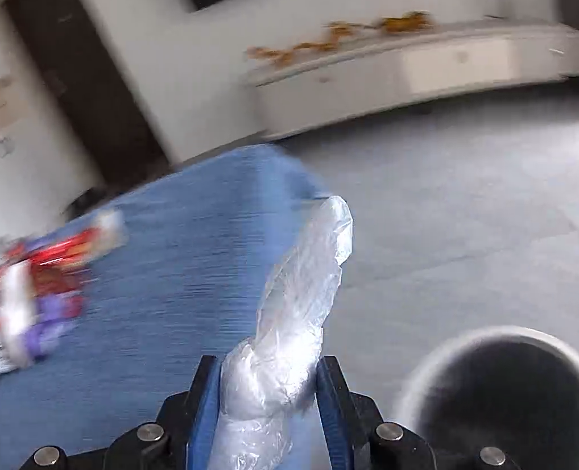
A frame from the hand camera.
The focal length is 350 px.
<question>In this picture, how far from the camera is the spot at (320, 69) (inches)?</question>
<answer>52.6 in.</answer>
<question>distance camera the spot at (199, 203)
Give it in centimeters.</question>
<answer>39.1 cm.</answer>
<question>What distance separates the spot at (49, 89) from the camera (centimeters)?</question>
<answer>210.4 cm.</answer>
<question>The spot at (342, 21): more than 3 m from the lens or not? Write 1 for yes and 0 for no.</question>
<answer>0</answer>
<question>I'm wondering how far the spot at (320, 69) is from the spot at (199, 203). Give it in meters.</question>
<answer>1.175 m.</answer>
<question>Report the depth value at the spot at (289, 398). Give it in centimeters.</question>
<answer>10.4 cm.</answer>
